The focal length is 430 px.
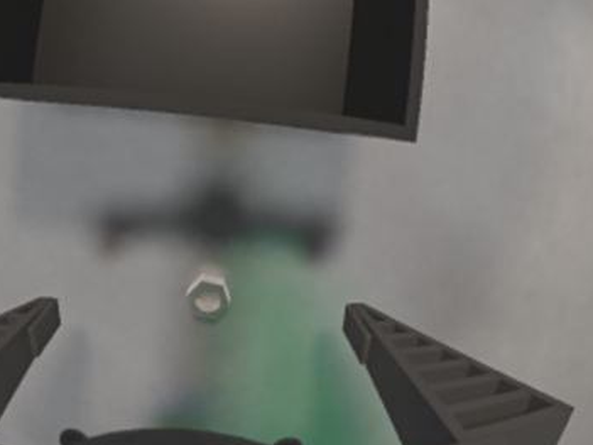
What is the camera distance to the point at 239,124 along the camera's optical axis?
168mm

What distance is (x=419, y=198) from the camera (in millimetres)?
188

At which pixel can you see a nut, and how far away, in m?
[206, 307], 0.180 m

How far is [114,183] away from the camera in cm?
16.5

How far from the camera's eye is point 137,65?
0.501 feet

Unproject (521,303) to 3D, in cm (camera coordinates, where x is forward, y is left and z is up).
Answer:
(21.3, -12.5, -4.6)

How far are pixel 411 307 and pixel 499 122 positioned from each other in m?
0.097

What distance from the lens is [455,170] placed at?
0.188 metres

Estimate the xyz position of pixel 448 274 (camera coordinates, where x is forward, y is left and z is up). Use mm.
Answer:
(199, -74, -26)

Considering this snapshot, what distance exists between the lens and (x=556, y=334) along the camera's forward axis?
8.82 inches

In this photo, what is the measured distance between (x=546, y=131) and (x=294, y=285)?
0.488 feet

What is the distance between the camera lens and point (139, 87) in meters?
0.155

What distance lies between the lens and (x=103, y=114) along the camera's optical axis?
15.8cm
